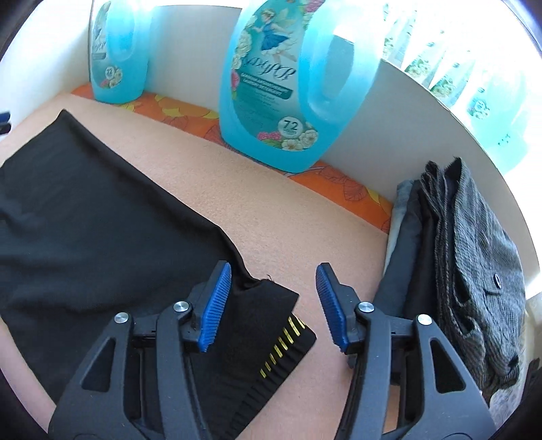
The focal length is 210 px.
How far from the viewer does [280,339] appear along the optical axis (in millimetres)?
118

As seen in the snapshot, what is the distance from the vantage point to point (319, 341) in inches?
5.60

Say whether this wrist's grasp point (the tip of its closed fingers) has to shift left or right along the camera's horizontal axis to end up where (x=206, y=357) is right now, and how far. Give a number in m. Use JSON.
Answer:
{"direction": "left", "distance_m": 0.041}

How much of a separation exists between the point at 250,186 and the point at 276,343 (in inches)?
5.97

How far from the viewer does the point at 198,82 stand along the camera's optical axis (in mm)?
263

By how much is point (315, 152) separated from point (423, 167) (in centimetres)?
16.5

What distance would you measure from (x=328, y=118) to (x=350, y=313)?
0.185 metres

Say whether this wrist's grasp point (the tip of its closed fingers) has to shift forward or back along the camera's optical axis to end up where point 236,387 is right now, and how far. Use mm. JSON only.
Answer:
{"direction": "back", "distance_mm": 34}

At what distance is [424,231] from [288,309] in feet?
0.501

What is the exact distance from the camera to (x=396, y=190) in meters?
0.277

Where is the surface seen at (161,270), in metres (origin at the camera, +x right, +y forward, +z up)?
(-0.079, 0.132, -0.040)

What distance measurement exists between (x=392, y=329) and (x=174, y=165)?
0.229m

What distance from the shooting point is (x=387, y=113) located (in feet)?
0.680

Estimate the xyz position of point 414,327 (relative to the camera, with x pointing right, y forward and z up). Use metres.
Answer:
(0.057, 0.060, -0.045)

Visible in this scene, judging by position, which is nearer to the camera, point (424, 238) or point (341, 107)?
point (424, 238)

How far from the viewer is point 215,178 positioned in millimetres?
208

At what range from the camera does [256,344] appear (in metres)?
0.114

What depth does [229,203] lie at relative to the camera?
19.5cm

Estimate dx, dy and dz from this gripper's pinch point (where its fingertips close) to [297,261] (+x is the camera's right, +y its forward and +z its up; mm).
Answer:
(22, 52, -5)

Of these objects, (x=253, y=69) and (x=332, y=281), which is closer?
(x=332, y=281)

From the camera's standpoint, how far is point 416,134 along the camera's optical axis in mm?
206

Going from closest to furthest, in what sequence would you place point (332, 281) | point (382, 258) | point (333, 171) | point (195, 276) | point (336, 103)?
point (332, 281), point (195, 276), point (336, 103), point (382, 258), point (333, 171)

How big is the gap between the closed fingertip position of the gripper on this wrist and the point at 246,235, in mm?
60

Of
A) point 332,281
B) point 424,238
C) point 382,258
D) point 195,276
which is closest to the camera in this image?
point 332,281

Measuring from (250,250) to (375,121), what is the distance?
0.215 meters

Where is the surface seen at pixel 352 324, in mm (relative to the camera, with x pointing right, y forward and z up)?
(31, 67, -42)

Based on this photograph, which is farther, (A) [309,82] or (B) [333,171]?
(B) [333,171]
